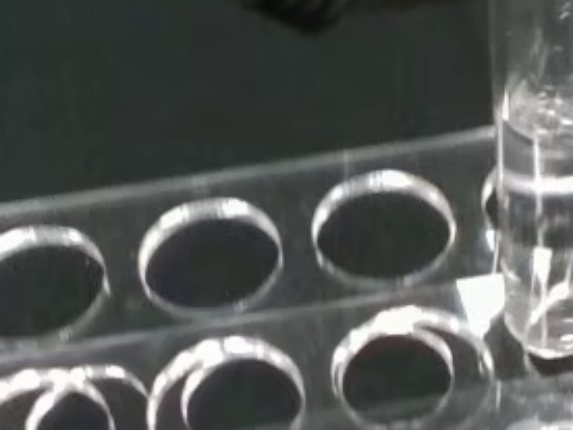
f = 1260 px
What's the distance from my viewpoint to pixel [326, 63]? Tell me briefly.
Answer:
Relative to the camera, pixel [326, 63] sits at a depth of 0.303 meters.
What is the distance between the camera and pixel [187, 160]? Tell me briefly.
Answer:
The estimated depth of pixel [187, 160] from the camera is 0.285 meters.
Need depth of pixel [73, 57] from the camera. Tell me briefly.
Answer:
In this image, the depth of pixel [73, 57] is roughly 0.311 meters.
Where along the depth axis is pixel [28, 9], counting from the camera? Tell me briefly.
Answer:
Pixel [28, 9] sits 0.324 meters from the camera.
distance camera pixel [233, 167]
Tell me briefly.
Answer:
Pixel [233, 167] sits 0.283 meters from the camera.
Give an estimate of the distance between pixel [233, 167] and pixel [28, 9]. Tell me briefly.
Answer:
The actual distance between pixel [233, 167] and pixel [28, 9] is close to 0.077 meters.
